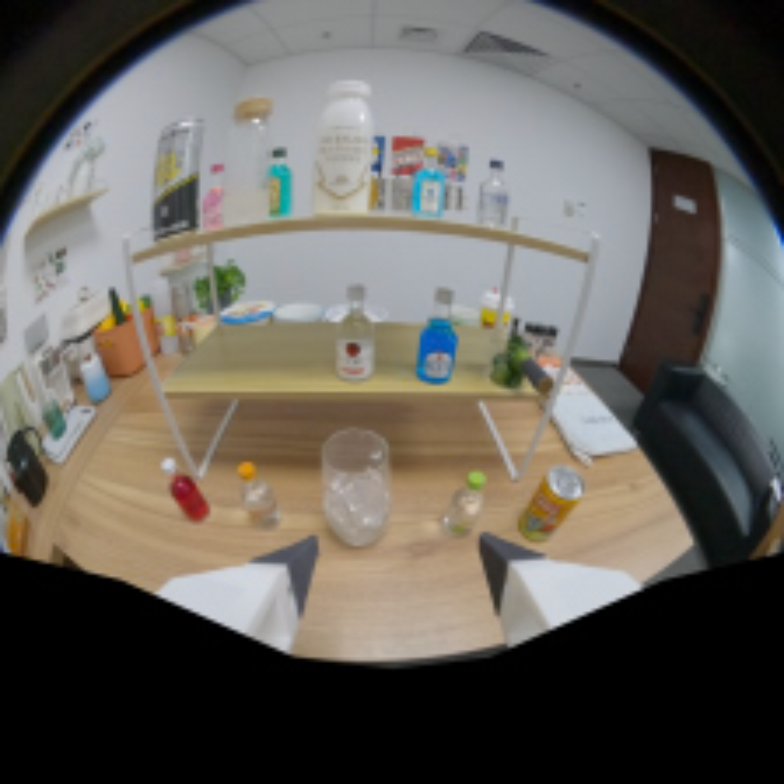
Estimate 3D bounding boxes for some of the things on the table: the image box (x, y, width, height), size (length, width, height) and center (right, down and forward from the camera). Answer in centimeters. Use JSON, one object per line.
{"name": "yellow beverage can", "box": [518, 466, 66, 76], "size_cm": [5.0, 4.9, 9.4], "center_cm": [18.7, 14.4, 31.7]}
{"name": "small bottle with orange cap", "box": [238, 462, 42, 66], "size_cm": [3.2, 2.9, 9.8], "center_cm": [-15.0, 12.6, 30.8]}
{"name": "small red bottle", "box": [161, 458, 49, 64], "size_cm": [3.9, 2.4, 9.8], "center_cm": [-25.1, 12.7, 29.8]}
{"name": "small bottle with green cap", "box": [441, 472, 45, 64], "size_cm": [3.3, 2.7, 10.0], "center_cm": [7.9, 13.4, 31.7]}
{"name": "clear glass cup", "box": [322, 427, 70, 119], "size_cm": [7.0, 6.7, 13.4], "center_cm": [-3.8, 11.3, 30.6]}

